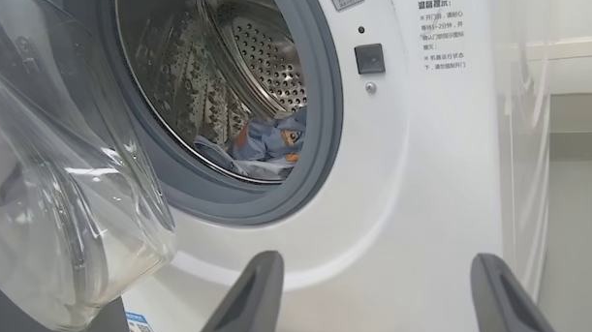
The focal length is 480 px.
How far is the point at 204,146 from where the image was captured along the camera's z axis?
0.692 metres

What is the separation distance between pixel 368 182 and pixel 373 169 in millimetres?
15

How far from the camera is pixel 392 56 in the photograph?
37.5 centimetres

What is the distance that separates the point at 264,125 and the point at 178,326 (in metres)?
0.317

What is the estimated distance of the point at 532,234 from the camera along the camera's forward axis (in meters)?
0.575

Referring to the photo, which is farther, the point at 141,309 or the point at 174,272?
the point at 141,309

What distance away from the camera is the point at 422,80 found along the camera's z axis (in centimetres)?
35.2

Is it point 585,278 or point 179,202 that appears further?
point 585,278

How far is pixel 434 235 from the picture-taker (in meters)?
0.407

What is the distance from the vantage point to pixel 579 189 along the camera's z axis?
98.2cm

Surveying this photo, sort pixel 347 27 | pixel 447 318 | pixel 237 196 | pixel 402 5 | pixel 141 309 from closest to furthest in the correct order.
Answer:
pixel 402 5 < pixel 347 27 < pixel 447 318 < pixel 237 196 < pixel 141 309

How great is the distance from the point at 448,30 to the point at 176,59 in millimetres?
603

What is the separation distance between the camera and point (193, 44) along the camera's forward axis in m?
0.874

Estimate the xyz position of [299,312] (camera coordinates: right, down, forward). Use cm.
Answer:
(0.2, 17.0, 54.2)

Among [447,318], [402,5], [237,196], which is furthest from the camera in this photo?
[237,196]

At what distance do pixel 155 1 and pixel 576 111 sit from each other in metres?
1.018

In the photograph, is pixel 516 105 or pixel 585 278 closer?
pixel 516 105

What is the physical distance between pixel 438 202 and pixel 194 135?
1.360ft

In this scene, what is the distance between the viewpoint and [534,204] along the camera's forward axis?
0.585 meters

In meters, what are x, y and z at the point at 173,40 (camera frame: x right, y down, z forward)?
(-0.199, -0.205, 0.847)

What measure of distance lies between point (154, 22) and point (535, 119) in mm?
573

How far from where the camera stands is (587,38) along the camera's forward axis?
1.133 metres

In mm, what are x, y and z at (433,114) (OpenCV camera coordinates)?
(104, -40, 360)
